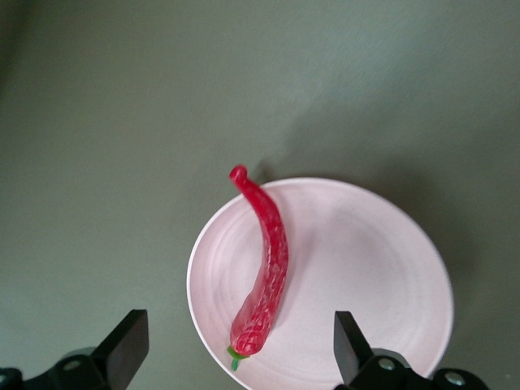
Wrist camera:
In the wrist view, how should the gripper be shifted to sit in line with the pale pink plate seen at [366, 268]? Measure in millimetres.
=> 90 millimetres right / 2 millimetres up.
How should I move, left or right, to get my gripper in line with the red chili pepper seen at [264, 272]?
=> Right.
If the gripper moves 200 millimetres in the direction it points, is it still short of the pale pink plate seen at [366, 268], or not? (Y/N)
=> N.
